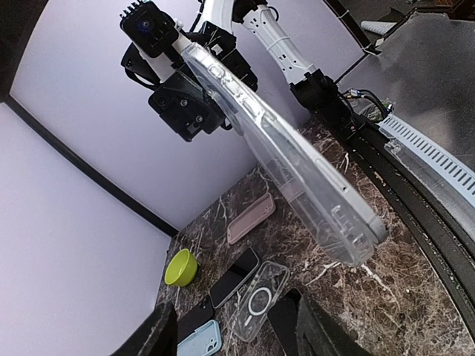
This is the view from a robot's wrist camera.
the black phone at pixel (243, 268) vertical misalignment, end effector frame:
Down by 0.29 metres
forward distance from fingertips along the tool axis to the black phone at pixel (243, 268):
0.33 metres
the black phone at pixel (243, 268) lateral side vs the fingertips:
Right
